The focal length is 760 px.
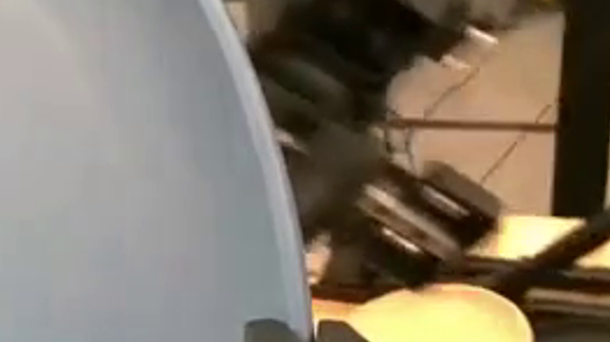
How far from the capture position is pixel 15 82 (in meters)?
0.132

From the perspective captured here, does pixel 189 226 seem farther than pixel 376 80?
No

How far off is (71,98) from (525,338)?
57.6 centimetres

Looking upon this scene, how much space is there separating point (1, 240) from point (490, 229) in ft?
0.720

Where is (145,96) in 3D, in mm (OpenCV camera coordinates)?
(-26, -12, 123)

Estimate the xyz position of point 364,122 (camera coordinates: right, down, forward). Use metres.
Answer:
(0.021, -0.018, 0.288)

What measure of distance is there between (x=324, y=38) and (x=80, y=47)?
0.164 m

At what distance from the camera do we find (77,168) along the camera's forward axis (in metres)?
0.129

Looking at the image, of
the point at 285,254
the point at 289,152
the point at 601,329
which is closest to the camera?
the point at 285,254

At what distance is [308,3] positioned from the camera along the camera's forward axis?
27.8 centimetres

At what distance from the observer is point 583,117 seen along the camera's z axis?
1.144 metres

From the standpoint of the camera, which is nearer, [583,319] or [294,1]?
[294,1]

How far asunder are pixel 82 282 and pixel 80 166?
20 millimetres

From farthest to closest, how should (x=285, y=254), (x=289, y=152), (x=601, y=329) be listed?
(x=601, y=329), (x=289, y=152), (x=285, y=254)

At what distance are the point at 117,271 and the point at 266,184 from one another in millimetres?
34

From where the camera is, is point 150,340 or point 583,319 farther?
point 583,319

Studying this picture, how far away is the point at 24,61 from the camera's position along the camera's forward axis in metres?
0.131

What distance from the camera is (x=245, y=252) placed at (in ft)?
0.375

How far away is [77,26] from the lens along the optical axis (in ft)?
0.415

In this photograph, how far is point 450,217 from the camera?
305 millimetres

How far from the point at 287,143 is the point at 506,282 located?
538mm

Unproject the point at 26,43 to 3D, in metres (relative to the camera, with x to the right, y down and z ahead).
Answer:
(-0.049, -0.022, 0.130)

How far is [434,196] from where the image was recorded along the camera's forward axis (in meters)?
0.300
